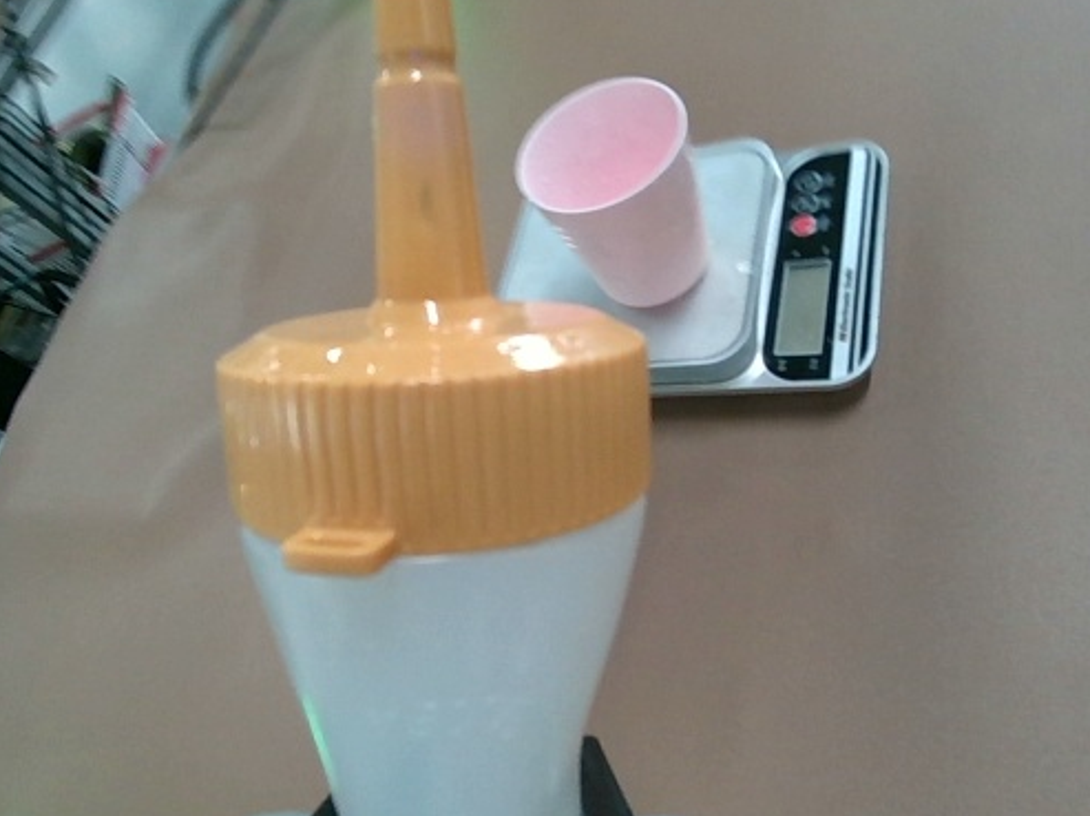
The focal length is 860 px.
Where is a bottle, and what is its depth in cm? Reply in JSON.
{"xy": [438, 443], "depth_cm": 7.9}
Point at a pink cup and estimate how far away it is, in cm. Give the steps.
Position in the image: (604, 169)
Edge pixels: (591, 84), (627, 305)
Apparent span = √((627 - 591)² + (305 - 84)²) = 224 px
Physical span ≈ 10.0 cm
Distance = focal length · physical span / apparent span = 860 · 10.0 / 224 = 38.4 cm
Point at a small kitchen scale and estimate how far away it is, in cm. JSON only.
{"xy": [777, 317], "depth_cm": 40.9}
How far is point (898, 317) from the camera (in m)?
0.404
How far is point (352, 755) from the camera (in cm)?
9.7
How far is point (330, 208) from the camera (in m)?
0.648
